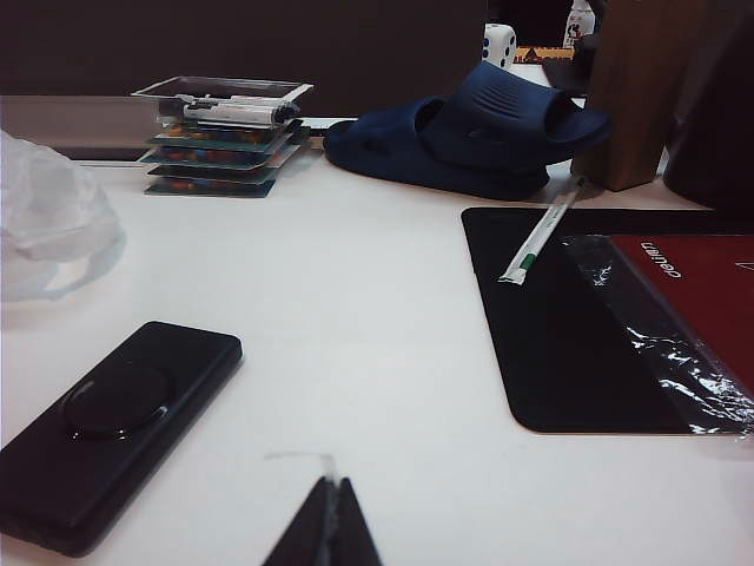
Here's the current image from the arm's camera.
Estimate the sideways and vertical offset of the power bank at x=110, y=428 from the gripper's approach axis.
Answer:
It's 0.128 m left and 0.119 m down in the gripper's frame.
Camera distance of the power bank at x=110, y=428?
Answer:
0.265 m from the camera.
